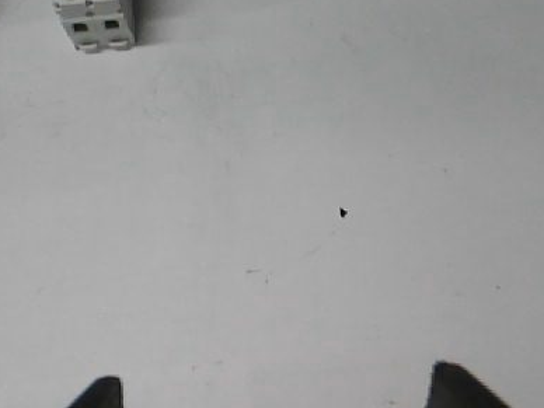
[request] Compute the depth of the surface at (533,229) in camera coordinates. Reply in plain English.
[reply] I'd estimate 35.8 centimetres.
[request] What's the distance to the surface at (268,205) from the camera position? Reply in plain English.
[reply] It's about 36.9 centimetres away.
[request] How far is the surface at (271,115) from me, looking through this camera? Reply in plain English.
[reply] Depth: 39.3 centimetres.
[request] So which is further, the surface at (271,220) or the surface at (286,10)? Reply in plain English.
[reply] The surface at (286,10) is further.
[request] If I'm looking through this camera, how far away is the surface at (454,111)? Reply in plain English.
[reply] That's 38.9 centimetres.
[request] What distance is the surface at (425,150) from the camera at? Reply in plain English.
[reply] It's roughly 37.9 centimetres from the lens.
